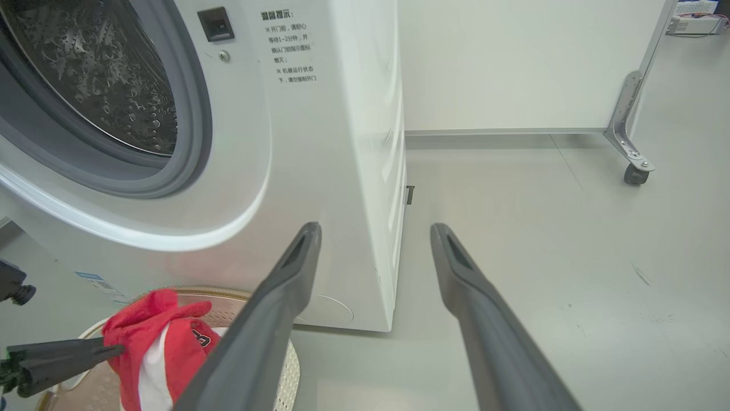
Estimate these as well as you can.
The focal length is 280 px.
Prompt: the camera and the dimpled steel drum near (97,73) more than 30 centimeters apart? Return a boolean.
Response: true

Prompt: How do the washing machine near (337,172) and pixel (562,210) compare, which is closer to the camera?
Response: the washing machine near (337,172)

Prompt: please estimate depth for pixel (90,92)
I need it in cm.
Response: 44.3 centimeters

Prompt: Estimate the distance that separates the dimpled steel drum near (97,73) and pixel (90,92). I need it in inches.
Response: 2.7 inches

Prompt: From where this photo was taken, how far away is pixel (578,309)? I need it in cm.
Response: 47.3 centimeters

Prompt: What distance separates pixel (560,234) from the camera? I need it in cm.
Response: 59.9 centimeters

